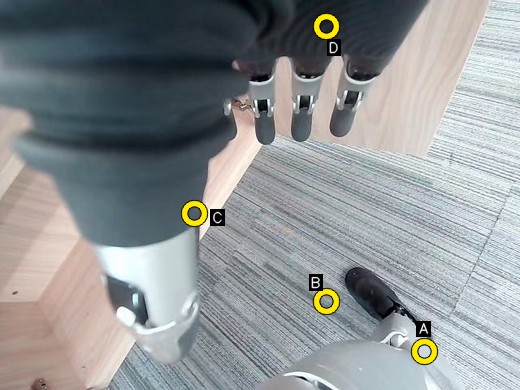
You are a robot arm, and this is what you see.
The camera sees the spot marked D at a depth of 7.1 cm.
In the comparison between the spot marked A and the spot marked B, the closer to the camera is the spot marked A.
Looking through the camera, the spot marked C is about 7.1 cm away.
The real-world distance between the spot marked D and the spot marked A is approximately 36.7 cm.
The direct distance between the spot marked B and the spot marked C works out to 56.0 cm.
